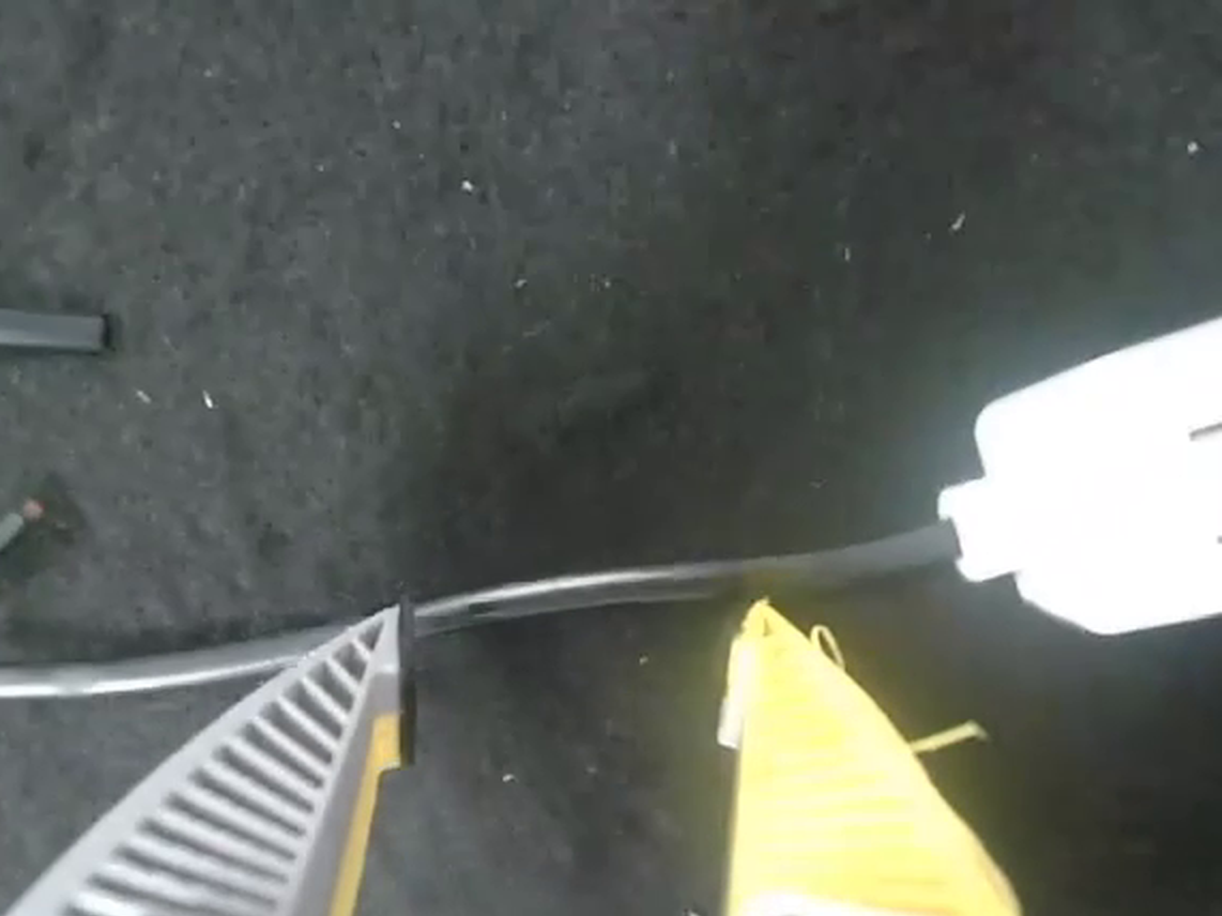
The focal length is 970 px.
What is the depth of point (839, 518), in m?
0.129
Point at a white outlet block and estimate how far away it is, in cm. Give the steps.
Location: (1105, 504)
Endpoints: (1079, 364), (1079, 626)
Span in pixels = 626 - 364 = 262 px
Physical span ≈ 3.0 cm
Depth = focal length × physical span / span in pixels = 970 × 3.0 / 262 = 11.1 cm
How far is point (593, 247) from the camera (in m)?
0.129
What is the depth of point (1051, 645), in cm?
12.8
